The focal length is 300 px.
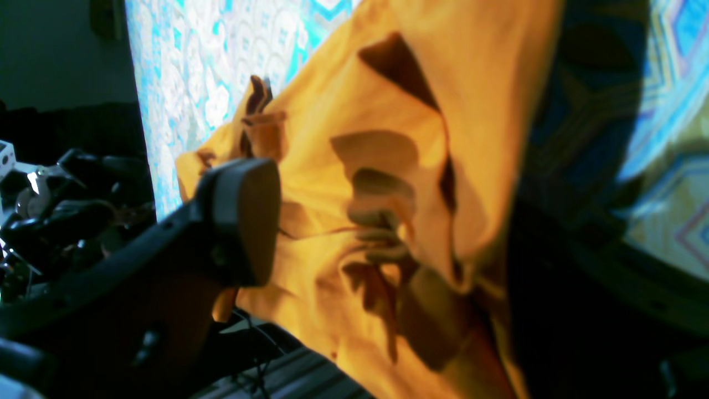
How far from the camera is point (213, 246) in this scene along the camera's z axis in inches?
2.94
